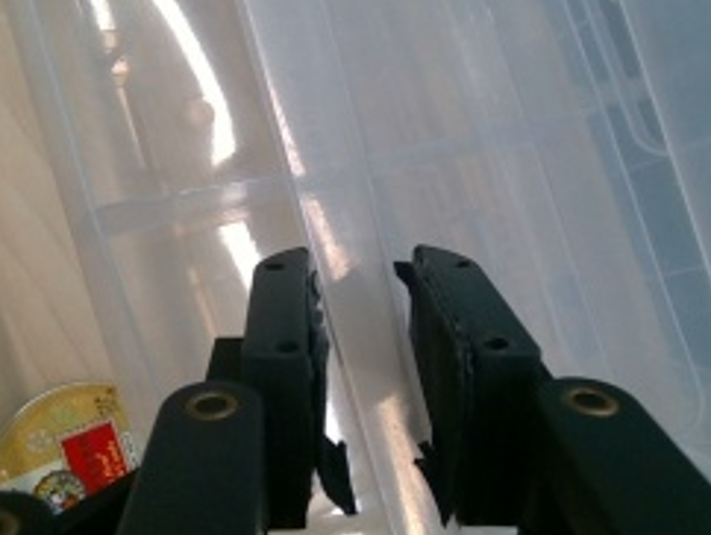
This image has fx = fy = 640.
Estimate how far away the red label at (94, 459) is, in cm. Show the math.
Physical span ≈ 1.6 cm
Endpoints: (73, 468), (119, 449)
Span in pixels = √((119 - 73)² + (468 - 449)²) = 50 px
Distance from the camera = focal length × physical span / span in pixels = 640 × 1.6 / 50 = 20.5 cm
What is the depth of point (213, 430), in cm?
6.4
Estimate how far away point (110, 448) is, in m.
0.22
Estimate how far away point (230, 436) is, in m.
0.06
